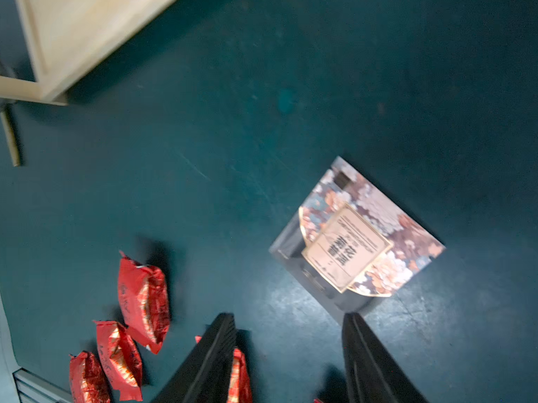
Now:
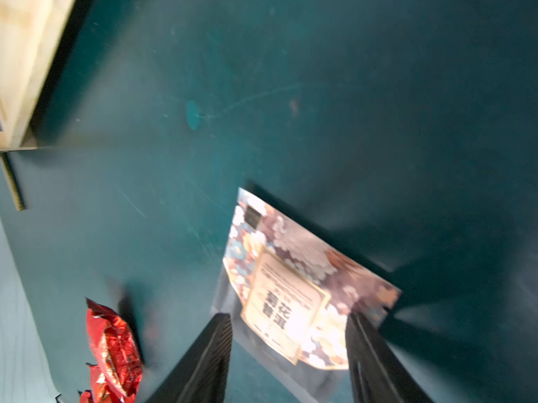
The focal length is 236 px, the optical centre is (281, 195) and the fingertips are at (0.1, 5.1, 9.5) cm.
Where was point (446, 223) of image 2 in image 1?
[479, 203]
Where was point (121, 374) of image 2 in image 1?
[154, 322]
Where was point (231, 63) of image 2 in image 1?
[332, 69]
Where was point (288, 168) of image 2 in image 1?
[370, 152]
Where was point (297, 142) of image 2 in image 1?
[380, 133]
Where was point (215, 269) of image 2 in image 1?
[280, 224]
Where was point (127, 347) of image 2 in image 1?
[161, 298]
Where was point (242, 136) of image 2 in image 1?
[331, 123]
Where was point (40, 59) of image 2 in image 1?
[128, 26]
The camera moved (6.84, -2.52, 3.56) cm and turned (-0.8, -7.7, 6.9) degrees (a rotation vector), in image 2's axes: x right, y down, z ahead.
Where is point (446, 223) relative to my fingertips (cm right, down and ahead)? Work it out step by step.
Same point in image 1: (479, 203)
Lens distortion: small
With the camera's turn undone = (479, 203) rotated by (0.8, 7.7, -6.9) degrees = (540, 171)
Parallax in x = 540 - 446 = 94 px
Pixels from centre = 540 - 281 = 259 px
Depth = (focal length * move right - pixels from centre * move ahead) / parallax = (236 * 6.84 - 259 * 3.56) / 94 = (1614.24 - 922.04) / 94 = 692.2 / 94 = 7.4 cm
Right of the camera = (x - centre x) * depth / focal length = (446 - 281) * 7.4 / 236 = 5.2 cm
Down from the camera = (y - centre y) * depth / focal length = (223 - 195) * 7.4 / 236 = 0.9 cm
From the fingertips = (right, down, depth) - fingertips = (5.2, 0.9, 7.4) - (0.1, 5.1, 9.5) = (5.1, -4.2, -2.1) cm
If I closed now, would that point be between the fingertips? no
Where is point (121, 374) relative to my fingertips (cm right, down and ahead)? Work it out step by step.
Same point in image 1: (154, 322)
Lens distortion: small
With the camera's turn undone = (154, 322) rotated by (0.8, 7.7, -6.9) degrees = (208, 323)
Parallax in x = 208 - 121 = 87 px
Pixels from centre = 208 - 281 = -73 px
Depth = (focal length * move right - pixels from centre * move ahead) / parallax = (236 * 6.84 - (-73) * 3.56) / 87 = (1614.24 - (-259.88)) / 87 = 1874.12 / 87 = 21.5 cm
Right of the camera ~ -14.7 cm
Down from the camera ~ 15.4 cm
From the fingertips = (right, down, depth) - fingertips = (-14.7, 15.4, 21.5) - (0.1, 5.1, 9.5) = (-14.8, 10.3, 12.0) cm
If I closed now, would that point be between the fingertips? no
